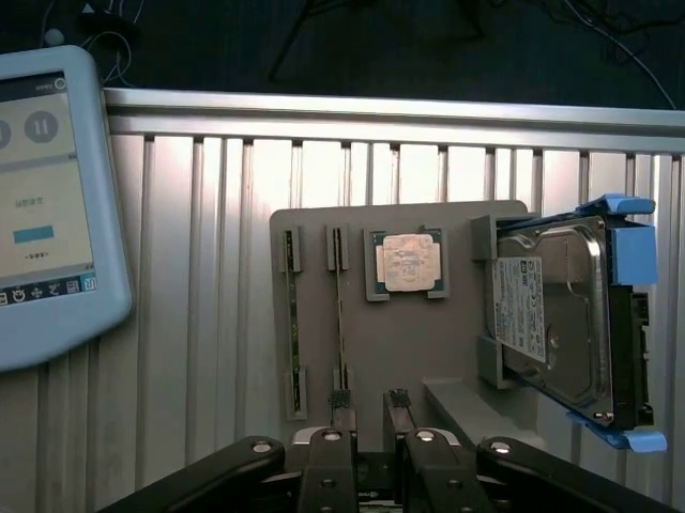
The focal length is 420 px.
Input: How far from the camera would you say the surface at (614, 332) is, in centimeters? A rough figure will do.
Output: Approximately 19 cm.
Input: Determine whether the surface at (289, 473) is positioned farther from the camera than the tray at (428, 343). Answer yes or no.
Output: no
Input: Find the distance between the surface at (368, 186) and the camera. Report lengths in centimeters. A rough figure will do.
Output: Around 34 cm.
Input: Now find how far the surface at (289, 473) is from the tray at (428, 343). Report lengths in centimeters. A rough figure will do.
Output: Approximately 25 cm.
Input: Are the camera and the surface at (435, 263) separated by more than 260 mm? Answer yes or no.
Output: yes
